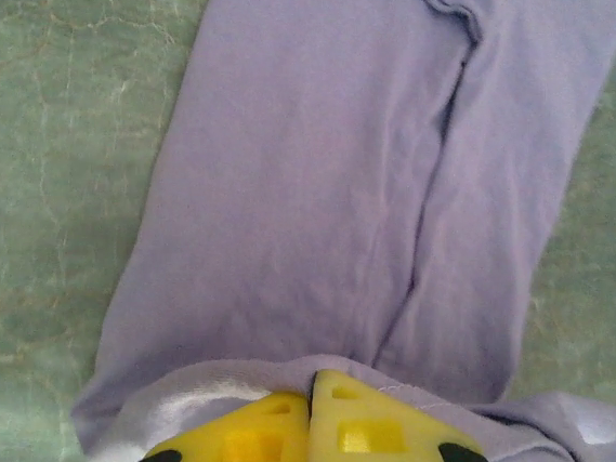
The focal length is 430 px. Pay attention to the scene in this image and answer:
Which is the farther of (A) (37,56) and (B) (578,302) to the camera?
(B) (578,302)

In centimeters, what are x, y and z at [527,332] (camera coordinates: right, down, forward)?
(15.8, 7.3, 30.3)

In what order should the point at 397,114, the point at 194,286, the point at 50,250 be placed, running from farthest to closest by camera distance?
the point at 397,114 > the point at 194,286 > the point at 50,250

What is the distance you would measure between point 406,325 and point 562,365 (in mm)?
163

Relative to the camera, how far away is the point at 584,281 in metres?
0.33

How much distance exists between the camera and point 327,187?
22.1 cm

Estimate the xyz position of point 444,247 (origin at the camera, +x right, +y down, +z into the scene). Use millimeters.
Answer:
(83, 10, 260)

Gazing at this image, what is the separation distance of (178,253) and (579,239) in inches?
11.46

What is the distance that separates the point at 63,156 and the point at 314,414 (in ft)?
0.50

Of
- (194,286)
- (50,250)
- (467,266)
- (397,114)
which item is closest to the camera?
(50,250)

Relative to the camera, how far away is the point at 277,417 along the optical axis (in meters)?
0.07

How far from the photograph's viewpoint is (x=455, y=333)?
0.27m

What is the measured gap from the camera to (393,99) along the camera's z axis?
23.3cm

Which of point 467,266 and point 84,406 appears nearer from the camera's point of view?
point 84,406

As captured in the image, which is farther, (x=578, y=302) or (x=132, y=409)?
(x=578, y=302)

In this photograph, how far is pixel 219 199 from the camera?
19.7 cm

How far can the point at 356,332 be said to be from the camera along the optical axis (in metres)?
0.24

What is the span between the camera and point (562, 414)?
169mm

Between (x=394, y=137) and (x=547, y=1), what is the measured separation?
149 mm

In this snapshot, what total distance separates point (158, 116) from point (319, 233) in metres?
0.10

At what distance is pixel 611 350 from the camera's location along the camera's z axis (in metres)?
0.35

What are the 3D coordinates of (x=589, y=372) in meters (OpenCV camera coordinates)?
(0.229, 0.115, 0.341)

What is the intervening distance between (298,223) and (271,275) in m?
0.03
